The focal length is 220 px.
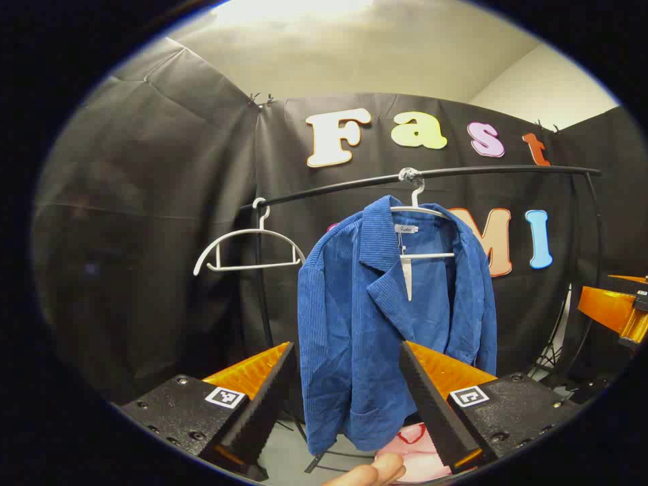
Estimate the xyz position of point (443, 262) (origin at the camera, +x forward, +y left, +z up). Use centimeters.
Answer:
(35.1, -21.9, -4.0)

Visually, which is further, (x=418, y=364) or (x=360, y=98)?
(x=360, y=98)

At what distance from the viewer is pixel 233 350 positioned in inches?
24.28

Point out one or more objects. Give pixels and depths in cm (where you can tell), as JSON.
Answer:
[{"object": "blue corduroy jacket", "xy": [382, 317], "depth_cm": 29.0}, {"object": "empty white hanger", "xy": [247, 250]}, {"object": "black rail", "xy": [470, 169], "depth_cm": 30.4}, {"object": "pink laundry hamper", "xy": [416, 452]}]

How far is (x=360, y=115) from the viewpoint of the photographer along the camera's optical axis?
723 millimetres

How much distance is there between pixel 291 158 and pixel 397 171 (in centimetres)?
39.6

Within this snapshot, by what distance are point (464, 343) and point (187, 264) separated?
63.5 centimetres

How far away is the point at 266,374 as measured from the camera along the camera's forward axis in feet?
0.310

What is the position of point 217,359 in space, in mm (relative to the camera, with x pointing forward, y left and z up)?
(522, 347, -404)

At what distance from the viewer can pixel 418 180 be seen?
13.87 inches

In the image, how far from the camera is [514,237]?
0.571 metres

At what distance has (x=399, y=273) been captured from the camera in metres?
0.304

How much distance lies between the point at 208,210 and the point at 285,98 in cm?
74.4

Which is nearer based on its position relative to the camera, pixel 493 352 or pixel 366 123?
pixel 493 352

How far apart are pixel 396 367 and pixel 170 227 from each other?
576 millimetres

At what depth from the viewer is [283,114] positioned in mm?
797

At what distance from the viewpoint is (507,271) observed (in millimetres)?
573

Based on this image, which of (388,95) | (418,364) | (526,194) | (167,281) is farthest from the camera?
(388,95)
